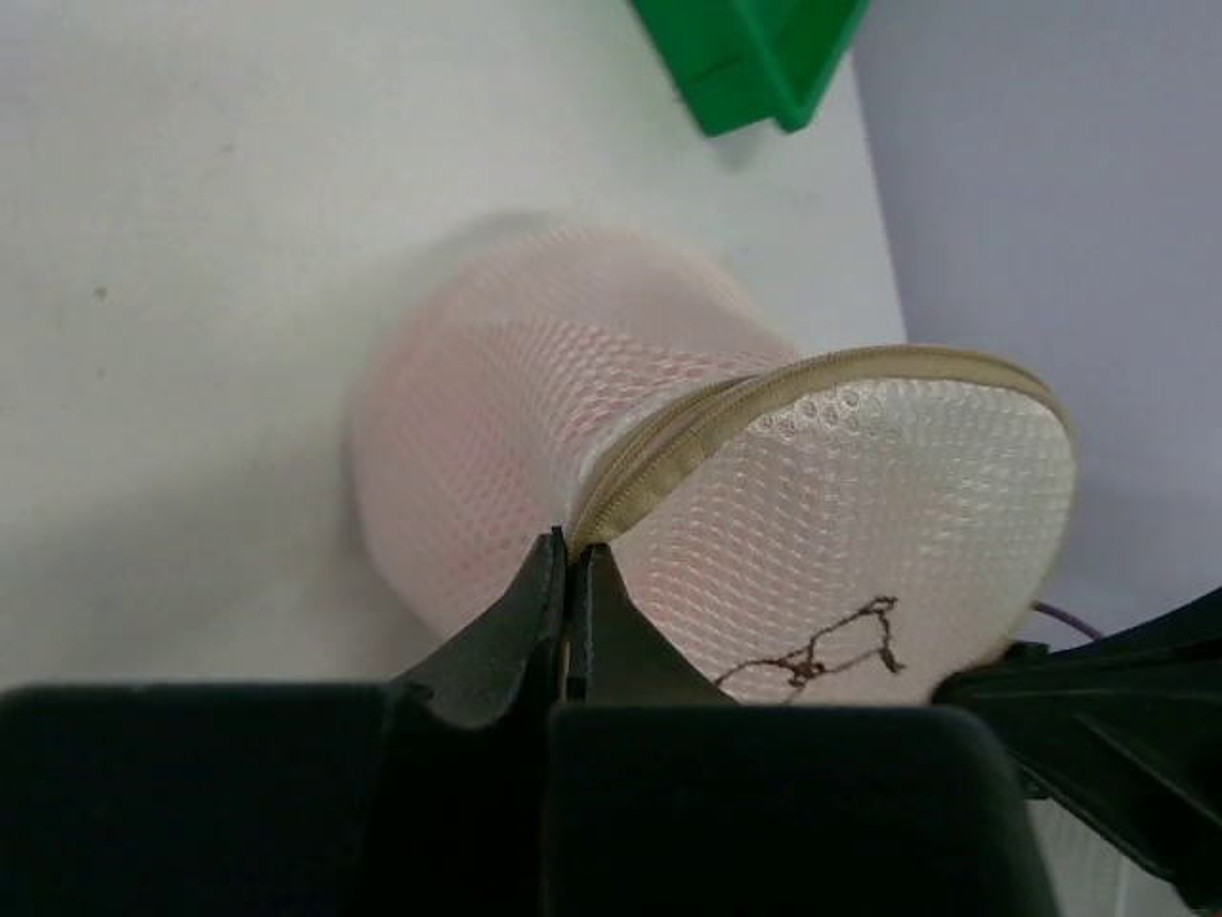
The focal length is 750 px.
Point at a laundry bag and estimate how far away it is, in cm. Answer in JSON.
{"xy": [833, 526], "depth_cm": 15.5}
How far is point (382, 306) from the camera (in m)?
0.28
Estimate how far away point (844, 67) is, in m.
0.61
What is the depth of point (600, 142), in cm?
37.5
